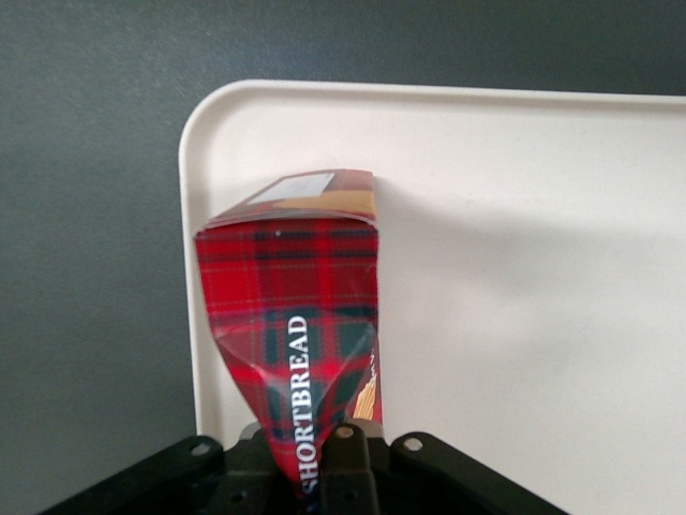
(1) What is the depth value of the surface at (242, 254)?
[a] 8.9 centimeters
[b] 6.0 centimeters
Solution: a
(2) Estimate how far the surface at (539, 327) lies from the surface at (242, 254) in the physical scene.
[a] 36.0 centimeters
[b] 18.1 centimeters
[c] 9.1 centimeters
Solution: b
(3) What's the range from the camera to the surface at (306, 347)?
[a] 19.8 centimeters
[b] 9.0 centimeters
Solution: b
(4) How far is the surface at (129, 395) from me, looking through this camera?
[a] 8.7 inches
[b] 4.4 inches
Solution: a
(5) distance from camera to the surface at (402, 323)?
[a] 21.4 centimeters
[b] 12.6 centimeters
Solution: a
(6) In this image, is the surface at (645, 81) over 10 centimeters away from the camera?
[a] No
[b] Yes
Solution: b
